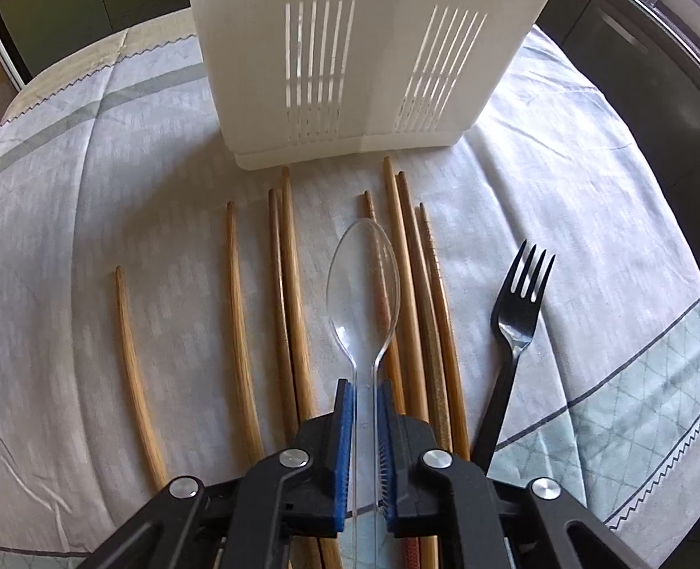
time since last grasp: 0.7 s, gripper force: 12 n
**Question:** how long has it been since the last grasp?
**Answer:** 0.7 s

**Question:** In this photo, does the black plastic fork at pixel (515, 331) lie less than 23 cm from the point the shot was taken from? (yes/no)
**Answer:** yes

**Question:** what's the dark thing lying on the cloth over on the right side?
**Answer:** it's a black fork.

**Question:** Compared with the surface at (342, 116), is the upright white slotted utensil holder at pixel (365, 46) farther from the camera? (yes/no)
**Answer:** no

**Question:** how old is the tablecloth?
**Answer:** i can't tell how old the tablecloth is from a photo.

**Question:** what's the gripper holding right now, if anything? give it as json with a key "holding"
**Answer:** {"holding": "clear plastic spoon"}

